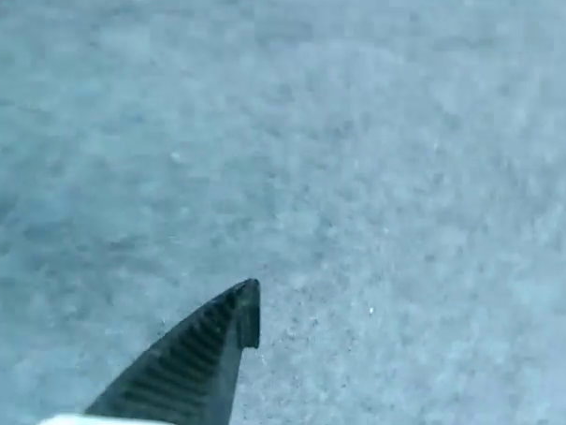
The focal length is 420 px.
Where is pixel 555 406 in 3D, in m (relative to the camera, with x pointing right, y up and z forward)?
(0.134, -0.095, 0.202)

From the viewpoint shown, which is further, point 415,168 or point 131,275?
point 415,168

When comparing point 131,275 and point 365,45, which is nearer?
point 131,275

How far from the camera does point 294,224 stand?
0.630 ft

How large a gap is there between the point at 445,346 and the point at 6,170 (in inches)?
8.20

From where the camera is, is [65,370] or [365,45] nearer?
[65,370]

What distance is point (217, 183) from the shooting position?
189mm

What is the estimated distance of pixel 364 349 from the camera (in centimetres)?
19.2

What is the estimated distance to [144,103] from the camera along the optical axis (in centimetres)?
18.7

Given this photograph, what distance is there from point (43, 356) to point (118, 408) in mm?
118

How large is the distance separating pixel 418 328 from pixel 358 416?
4.8cm

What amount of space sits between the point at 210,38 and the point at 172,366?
15.0 cm

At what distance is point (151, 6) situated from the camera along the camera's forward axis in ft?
0.62

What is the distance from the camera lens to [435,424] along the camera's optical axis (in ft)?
0.64

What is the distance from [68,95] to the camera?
183 millimetres

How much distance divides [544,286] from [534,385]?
48mm

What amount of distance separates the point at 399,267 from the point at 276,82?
10.3 cm

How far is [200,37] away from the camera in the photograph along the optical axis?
0.19 meters

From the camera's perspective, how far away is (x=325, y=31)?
20.2cm

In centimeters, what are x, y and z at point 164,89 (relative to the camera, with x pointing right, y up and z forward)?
(-5.2, 5.4, 18.9)

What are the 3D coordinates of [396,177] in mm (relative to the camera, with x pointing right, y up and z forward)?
(54, 17, 200)
